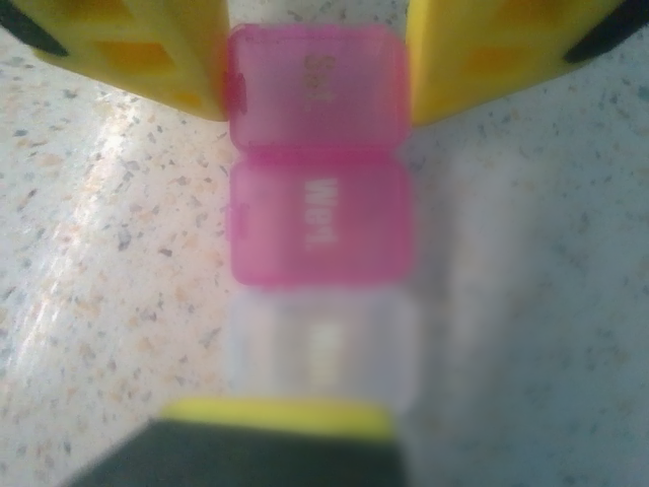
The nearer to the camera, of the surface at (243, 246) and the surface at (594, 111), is the surface at (243, 246).
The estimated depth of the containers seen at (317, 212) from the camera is 87 mm.
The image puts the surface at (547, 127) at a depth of 114 mm.
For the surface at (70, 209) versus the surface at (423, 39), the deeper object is the surface at (70, 209).
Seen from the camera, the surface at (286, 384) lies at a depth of 86 mm.
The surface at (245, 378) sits 88 mm from the camera.
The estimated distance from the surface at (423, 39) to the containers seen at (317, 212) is 39 mm.
